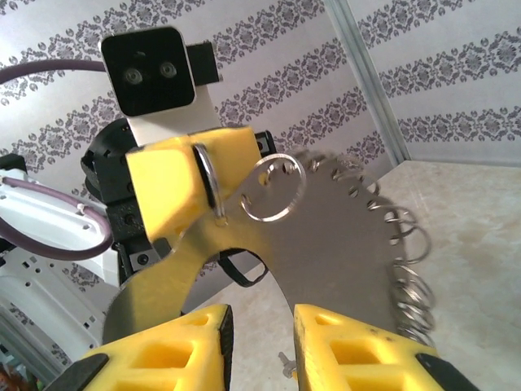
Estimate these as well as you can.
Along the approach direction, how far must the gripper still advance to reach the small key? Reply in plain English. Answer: That'd be 24.3 cm.
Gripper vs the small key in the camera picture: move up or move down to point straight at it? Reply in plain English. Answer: Down, in the image.
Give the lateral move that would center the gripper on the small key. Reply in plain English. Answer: Approximately 4.3 cm right.
